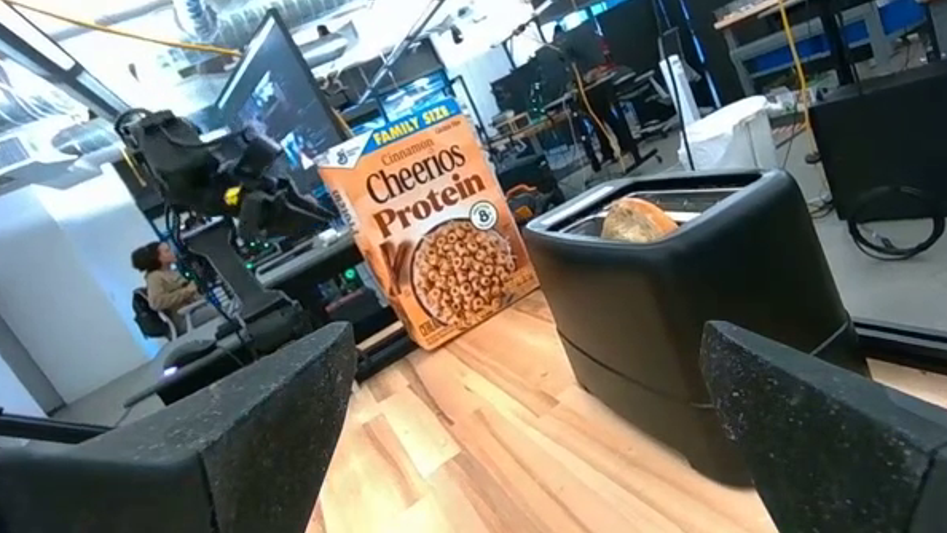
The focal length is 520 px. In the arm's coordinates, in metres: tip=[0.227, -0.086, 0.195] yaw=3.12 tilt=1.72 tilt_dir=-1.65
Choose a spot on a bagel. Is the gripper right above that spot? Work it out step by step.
Bagel: pixel (636, 216)
Going straight down, the gripper lands: below the image
Error right in the image ≈ 0.078 m
Error up in the image ≈ 0.233 m
Image right, in the arm's axes = (cos(yaw), sin(yaw)) = (cos(3.12), sin(3.12)) = (-1.000, 0.022)
Image up, in the arm's axes = (-sin(yaw), cos(yaw)) = (-0.022, -1.000)
Move = error right · image right + error up · image up = 0.078 · (-1.000, 0.022) + 0.233 · (-0.022, -1.000) = (-0.083, -0.231) m
Target = tip + move = (0.227, -0.086) + (-0.083, -0.231) = (0.144, -0.317) m
Length of the move = √((-0.083)² + (-0.231)²) = 0.245 m
Lined up (within 0.02 m)? 0.245 ≥ 0.02, so no
